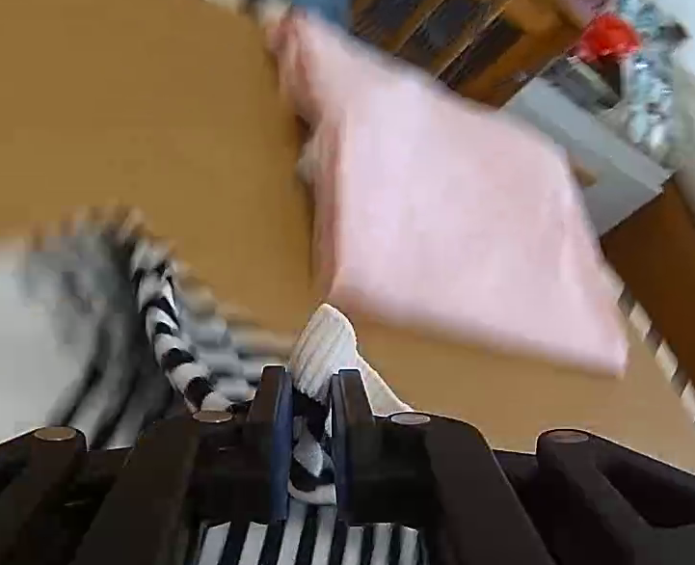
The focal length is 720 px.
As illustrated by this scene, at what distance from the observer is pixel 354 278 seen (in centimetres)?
33.1

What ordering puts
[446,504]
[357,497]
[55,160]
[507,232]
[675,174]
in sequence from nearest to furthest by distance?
[446,504], [357,497], [55,160], [507,232], [675,174]

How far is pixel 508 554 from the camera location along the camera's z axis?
6.8 cm

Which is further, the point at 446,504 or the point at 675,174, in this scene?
the point at 675,174

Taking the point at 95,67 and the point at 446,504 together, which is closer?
the point at 446,504

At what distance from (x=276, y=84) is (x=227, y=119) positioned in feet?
0.200

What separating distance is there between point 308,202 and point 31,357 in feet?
0.600

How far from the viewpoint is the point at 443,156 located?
1.480 feet

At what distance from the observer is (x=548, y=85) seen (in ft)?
3.453

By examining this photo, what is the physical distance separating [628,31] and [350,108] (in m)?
0.877

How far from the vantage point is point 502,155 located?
50.8 centimetres

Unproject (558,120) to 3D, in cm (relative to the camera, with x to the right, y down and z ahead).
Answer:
(34.5, -25.7, 111.5)

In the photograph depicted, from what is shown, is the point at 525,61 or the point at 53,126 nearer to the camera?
the point at 53,126

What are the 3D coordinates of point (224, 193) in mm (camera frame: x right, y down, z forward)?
(-57, -41, 327)

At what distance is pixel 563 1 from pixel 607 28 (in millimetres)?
257

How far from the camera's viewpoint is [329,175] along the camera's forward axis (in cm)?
35.9

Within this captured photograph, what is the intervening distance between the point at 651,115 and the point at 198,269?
48.97 inches

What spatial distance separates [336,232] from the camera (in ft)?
1.113

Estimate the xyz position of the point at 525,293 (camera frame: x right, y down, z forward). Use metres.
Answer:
(0.110, 0.008, 0.436)

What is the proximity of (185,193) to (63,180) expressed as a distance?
0.195 feet

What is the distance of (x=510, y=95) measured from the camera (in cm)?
101.9

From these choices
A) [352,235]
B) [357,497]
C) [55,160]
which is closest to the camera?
[357,497]

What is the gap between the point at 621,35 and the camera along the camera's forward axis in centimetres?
106.6
